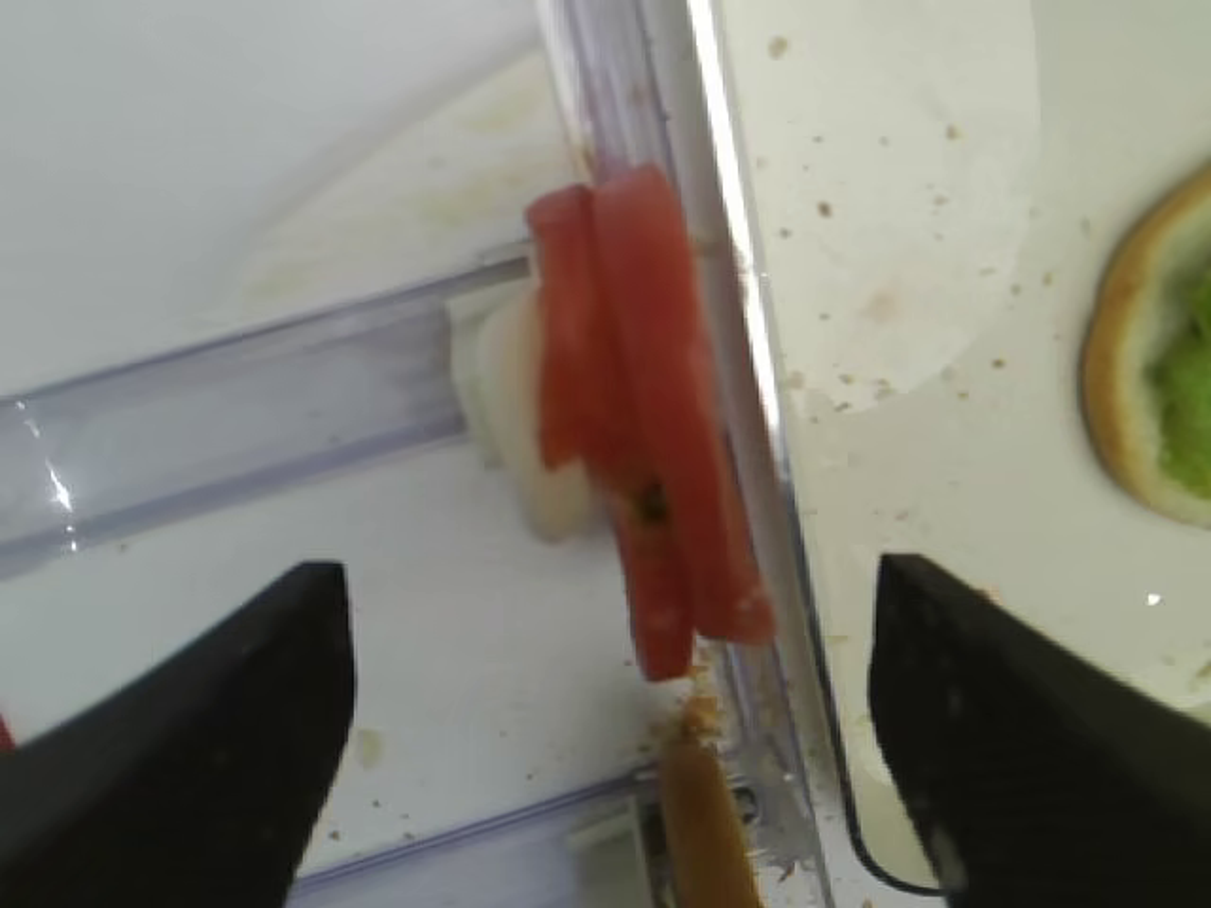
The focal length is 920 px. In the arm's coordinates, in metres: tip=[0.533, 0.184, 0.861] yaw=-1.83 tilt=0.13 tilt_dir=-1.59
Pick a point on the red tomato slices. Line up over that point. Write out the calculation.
Red tomato slices: at (644, 492)
Spot straight below the gripper: (588, 520)
Gap right in the image ≈ 0.009 m
Gap up in the image ≈ 0.004 m
Image right, in the arm's axes = (cos(yaw), sin(yaw)) = (cos(-1.83), sin(-1.83)) = (-0.256, -0.967)
Image up, in the arm's axes = (-sin(yaw), cos(yaw)) = (0.967, -0.256)
Move = gap right × image right + gap up × image up = 0.009 × (-0.256, -0.967) + 0.004 × (0.967, -0.256) = (0.002, -0.010) m
Goal = tip + move = (0.533, 0.184) + (0.002, -0.010) = (0.535, 0.174) m
Length of the move = √(0.002² + (-0.010)²) = 0.010 m
Lined up already (within 0.02 m)? 0.010 < 0.02, so yes
